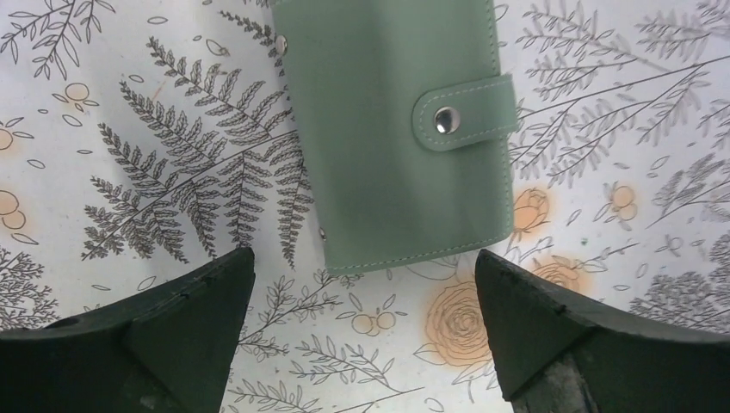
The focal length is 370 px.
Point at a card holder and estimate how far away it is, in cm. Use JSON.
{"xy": [401, 90], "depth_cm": 13.3}
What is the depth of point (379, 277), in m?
0.160
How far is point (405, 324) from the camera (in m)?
0.165
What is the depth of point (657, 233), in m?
0.169
